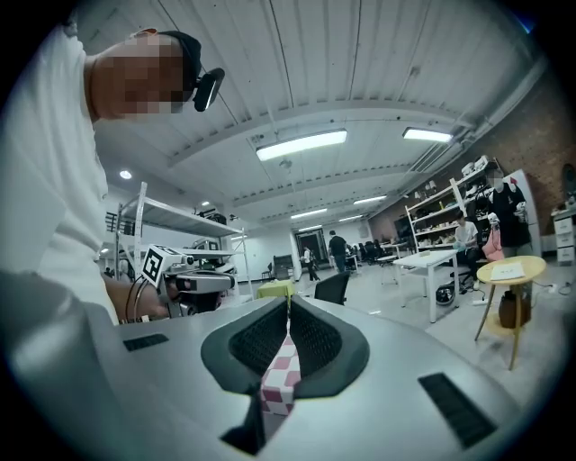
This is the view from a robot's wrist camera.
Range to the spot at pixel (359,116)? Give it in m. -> 1.294 m
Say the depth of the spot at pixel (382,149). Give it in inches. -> 86.5 in
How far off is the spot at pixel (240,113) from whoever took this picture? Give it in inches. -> 49.8 in
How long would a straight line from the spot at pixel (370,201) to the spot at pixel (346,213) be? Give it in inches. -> 38.3 in
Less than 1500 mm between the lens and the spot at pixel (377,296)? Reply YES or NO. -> NO
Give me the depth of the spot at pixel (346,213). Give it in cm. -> 441.9 cm
